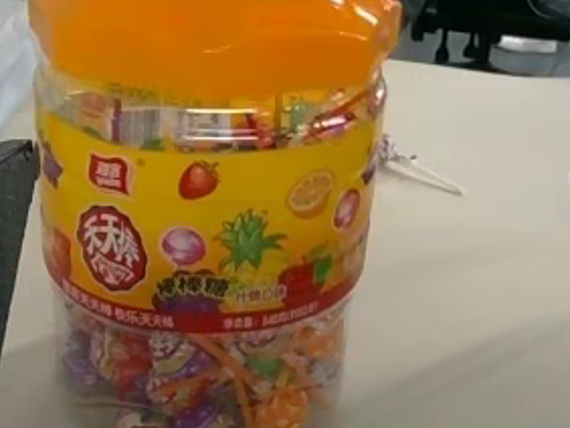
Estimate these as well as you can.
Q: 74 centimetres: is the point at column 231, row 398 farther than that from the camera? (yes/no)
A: no
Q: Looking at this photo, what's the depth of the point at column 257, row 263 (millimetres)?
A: 294 millimetres
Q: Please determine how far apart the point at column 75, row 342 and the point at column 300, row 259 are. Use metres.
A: 0.109 metres
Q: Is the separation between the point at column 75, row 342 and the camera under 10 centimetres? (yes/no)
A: no
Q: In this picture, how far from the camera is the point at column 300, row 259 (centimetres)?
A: 29.7 centimetres
